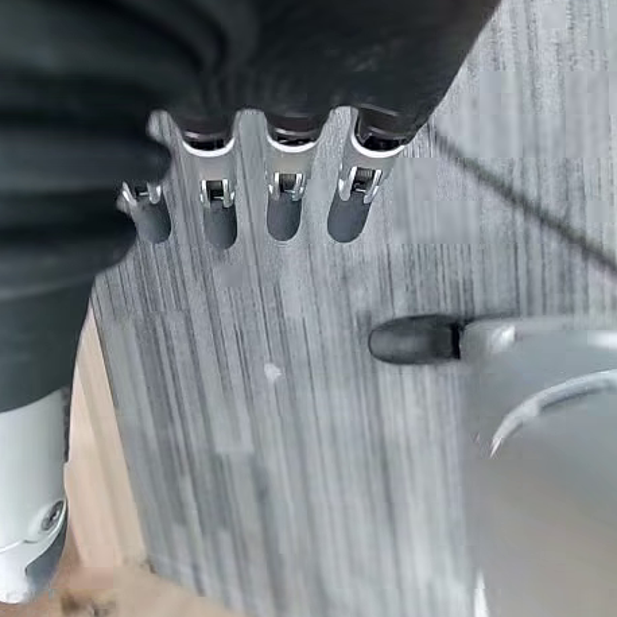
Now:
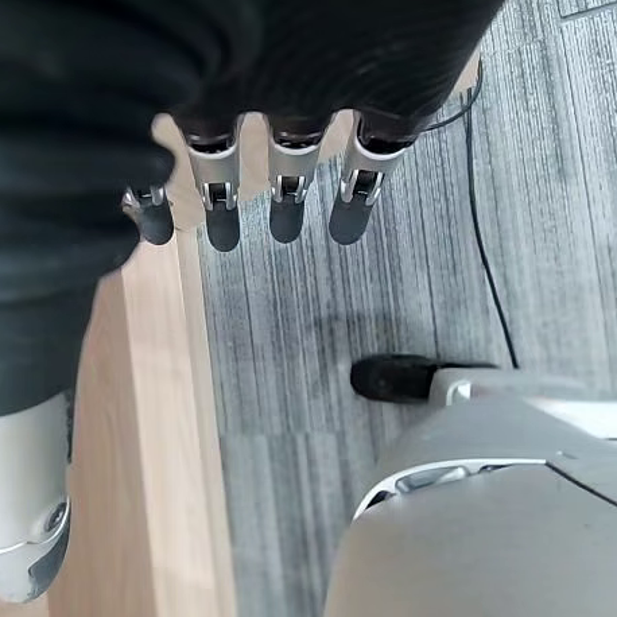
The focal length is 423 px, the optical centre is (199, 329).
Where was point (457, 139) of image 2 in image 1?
hidden
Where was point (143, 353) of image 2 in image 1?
hidden
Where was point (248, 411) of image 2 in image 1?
[103, 327]
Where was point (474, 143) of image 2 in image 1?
hidden
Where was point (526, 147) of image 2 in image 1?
hidden
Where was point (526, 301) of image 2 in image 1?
hidden
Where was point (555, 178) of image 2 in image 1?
hidden
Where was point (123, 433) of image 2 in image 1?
hidden
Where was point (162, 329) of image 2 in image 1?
hidden
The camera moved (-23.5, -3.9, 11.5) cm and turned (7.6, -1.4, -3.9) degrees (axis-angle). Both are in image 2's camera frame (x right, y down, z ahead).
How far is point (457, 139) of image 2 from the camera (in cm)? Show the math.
Same point in image 1: hidden, so can't triangulate
Depth: about 52.4 cm
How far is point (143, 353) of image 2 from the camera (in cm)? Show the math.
Same point in image 1: hidden, so can't triangulate
Depth: about 65.6 cm
